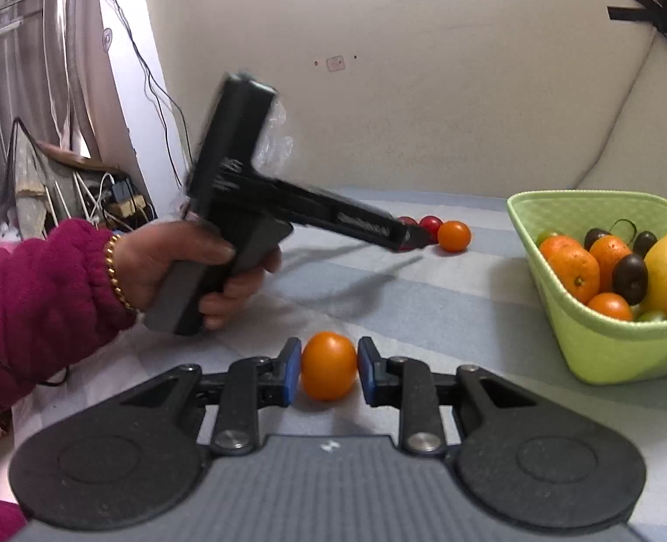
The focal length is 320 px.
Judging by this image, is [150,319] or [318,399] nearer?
[318,399]

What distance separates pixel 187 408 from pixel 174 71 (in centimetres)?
89.4

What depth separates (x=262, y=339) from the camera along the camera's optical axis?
0.226 metres

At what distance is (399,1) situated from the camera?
1.088 feet

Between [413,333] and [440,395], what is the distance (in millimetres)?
109

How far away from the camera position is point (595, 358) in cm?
11.1

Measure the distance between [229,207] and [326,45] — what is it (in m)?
0.411

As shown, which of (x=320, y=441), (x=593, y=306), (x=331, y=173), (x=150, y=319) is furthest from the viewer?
(x=331, y=173)

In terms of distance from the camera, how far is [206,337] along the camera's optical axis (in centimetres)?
24.2

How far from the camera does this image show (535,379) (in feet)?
0.462

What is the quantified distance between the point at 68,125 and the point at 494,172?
4.366 ft

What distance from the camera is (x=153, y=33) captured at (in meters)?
0.618

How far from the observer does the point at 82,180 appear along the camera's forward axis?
0.656 meters

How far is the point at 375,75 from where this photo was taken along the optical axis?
0.423 m

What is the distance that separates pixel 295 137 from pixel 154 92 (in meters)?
0.487

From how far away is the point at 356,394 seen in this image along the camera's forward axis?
0.545 feet

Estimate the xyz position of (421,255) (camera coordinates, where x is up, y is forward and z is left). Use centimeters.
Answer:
(1.4, 28.2, -7.9)

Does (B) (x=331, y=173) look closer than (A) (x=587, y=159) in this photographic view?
No

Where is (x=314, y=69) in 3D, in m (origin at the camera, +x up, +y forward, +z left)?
(0.340, 0.470, 0.031)

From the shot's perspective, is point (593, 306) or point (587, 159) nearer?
point (593, 306)

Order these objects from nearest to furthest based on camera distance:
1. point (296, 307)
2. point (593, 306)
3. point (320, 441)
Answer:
point (320, 441) < point (593, 306) < point (296, 307)

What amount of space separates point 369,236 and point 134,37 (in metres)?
0.912

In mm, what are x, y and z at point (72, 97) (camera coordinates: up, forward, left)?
(613, 739, 920)
